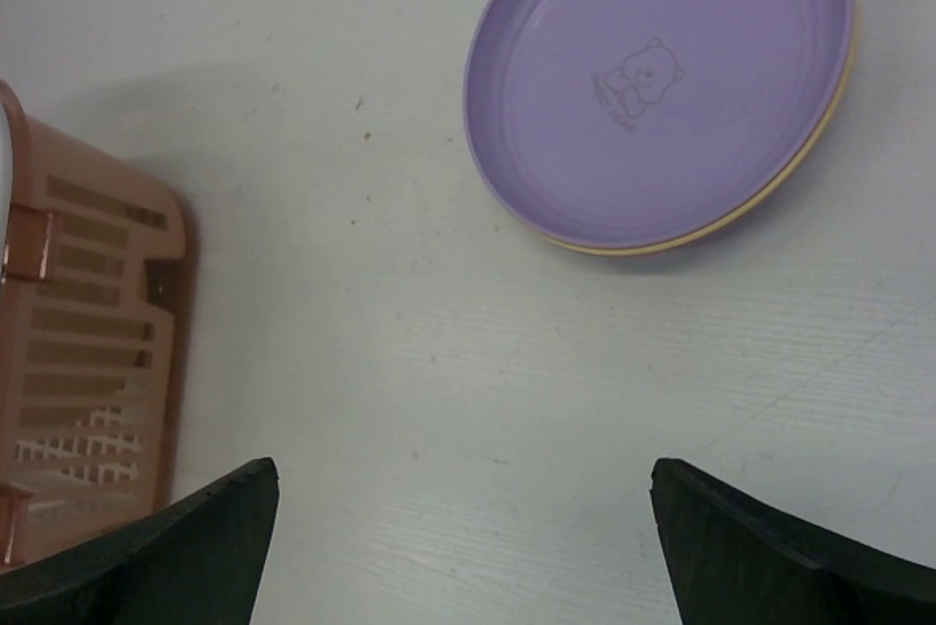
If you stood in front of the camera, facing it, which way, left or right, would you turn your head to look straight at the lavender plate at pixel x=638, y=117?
Left
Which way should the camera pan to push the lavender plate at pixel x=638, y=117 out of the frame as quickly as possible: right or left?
Left
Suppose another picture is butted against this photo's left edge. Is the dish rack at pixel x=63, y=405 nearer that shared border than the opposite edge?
Yes
